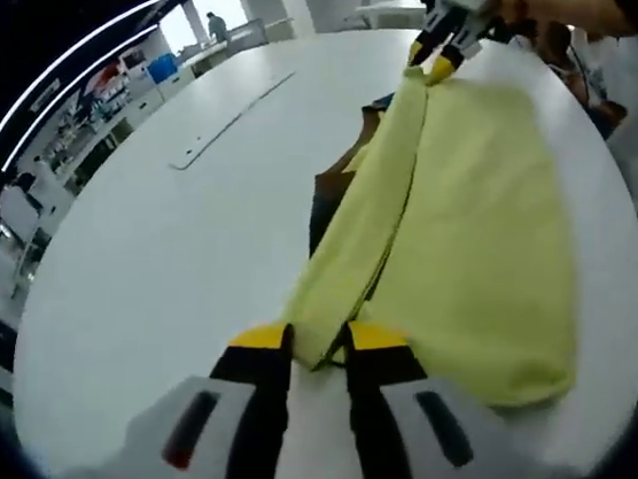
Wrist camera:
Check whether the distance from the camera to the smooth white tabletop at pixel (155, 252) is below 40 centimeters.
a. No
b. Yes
b
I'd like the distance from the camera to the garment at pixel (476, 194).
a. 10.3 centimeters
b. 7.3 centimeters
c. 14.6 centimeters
c
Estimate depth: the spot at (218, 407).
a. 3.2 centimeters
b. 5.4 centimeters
b
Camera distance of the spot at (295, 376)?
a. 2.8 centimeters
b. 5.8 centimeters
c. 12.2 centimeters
c
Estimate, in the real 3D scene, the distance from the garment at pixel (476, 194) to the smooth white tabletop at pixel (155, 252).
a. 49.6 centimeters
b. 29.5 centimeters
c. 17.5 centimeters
b
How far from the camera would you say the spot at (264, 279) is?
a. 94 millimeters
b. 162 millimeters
b
